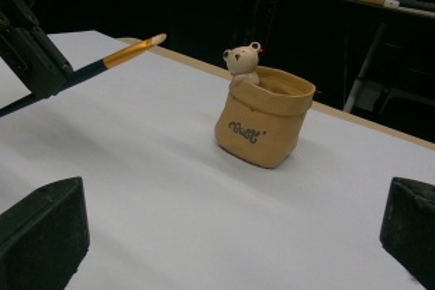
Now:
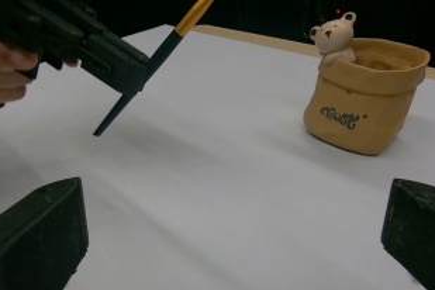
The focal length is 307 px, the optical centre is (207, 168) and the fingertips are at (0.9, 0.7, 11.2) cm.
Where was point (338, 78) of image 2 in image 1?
[244, 96]
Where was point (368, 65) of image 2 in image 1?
[269, 89]
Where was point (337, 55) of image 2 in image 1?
[244, 77]
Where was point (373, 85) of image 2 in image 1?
[271, 105]
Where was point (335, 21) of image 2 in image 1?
[244, 48]
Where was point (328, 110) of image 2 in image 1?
[235, 125]
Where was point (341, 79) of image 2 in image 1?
[246, 98]
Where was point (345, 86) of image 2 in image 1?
[249, 104]
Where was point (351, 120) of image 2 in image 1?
[253, 135]
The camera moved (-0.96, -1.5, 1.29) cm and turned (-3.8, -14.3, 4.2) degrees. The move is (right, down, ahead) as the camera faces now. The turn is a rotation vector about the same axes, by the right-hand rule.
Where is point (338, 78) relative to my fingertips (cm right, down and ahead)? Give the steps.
In image 1: (244, 96)
Lens distortion: small, but there's too little parallax to triangulate reliably
Estimated depth: about 23.9 cm
Right of the camera = (x - centre x) * depth / focal length = (338 - 207) * 23.9 / 307 = 10.2 cm
Down from the camera = (y - centre y) * depth / focal length = (78 - 168) * 23.9 / 307 = -7.0 cm
From the fingertips = (right, down, depth) - fingertips = (10.2, -7.0, 23.9) - (0.9, 0.7, 11.2) = (9.3, -7.7, 12.7) cm
Between the fingers? no
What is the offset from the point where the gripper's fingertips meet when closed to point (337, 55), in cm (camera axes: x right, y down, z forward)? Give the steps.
In image 1: (244, 77)
Lens distortion: small
With the camera's turn undone = (244, 77) rotated by (3.8, 14.3, -4.2) degrees = (319, 42)
Shift in x = 319 - 337 = -18 px
Pixels from centre = 319 - 207 = 112 px
Depth = (focal length * move right - pixels from centre * move ahead) / shift = (307 * (-0.96) - 112 * 1.29) / (-18) = (-294.72 - 144.48) / (-18) = -439.2 / (-18) = 24.4 cm
Right of the camera = (x - centre x) * depth / focal length = (337 - 207) * 24.4 / 307 = 10.3 cm
Down from the camera = (y - centre y) * depth / focal length = (55 - 168) * 24.4 / 307 = -9.0 cm
From the fingertips = (right, down, depth) - fingertips = (10.3, -9.0, 24.4) - (0.9, 0.7, 11.2) = (9.4, -9.7, 13.2) cm
Between the fingers? no
